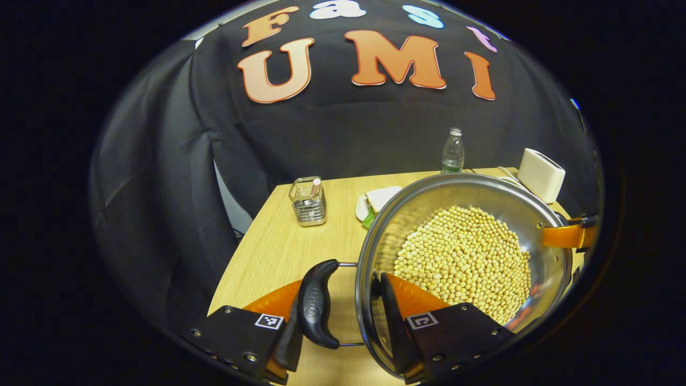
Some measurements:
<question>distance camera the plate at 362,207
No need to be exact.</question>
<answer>16 inches</answer>
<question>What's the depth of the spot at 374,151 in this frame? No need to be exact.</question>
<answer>24 inches</answer>
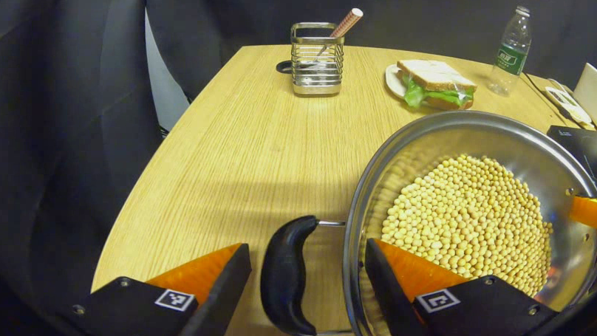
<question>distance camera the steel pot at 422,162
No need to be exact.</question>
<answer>7 inches</answer>
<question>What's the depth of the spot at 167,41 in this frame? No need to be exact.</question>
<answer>19 inches</answer>
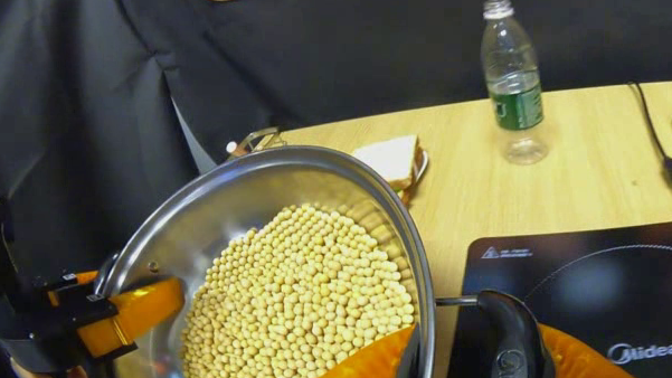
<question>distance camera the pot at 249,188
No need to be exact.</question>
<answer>11 inches</answer>
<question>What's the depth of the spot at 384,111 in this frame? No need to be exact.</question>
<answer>29 inches</answer>
